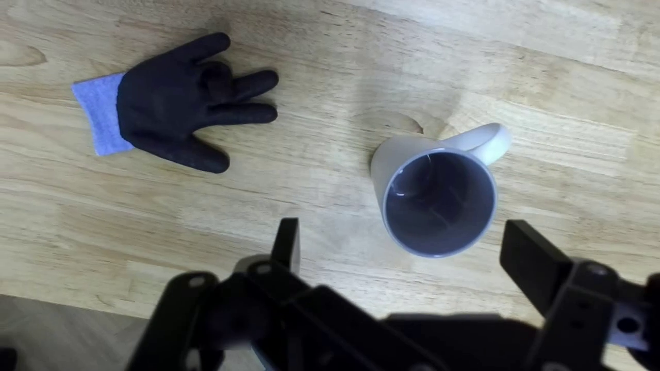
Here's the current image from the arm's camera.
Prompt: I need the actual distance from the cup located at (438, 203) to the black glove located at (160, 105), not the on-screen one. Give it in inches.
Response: 10.9

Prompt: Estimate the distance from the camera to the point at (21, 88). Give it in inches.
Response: 14.4

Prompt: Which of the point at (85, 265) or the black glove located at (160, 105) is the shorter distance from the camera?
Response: black glove located at (160, 105)

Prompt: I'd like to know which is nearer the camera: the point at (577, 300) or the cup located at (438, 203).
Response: point at (577, 300)

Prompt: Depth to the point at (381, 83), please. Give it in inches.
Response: 14.7

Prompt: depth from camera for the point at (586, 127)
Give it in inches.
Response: 15.3

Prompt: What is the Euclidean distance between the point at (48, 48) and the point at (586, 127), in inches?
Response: 21.0

